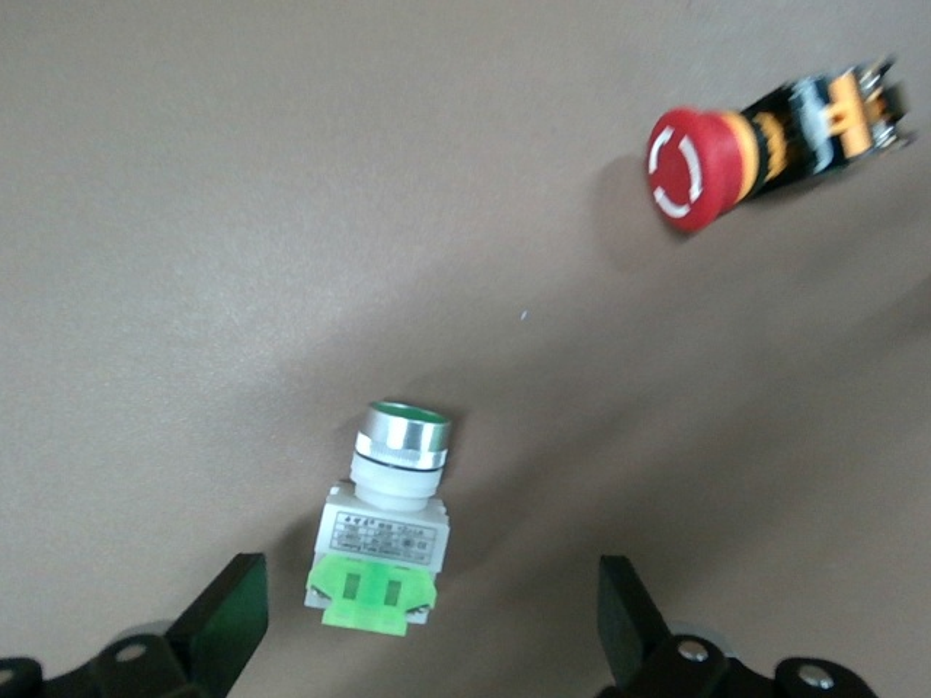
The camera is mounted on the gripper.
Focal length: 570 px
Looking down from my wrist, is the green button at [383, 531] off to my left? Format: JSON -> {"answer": true}
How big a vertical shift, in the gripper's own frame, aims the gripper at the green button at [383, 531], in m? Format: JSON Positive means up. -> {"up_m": 0.013}
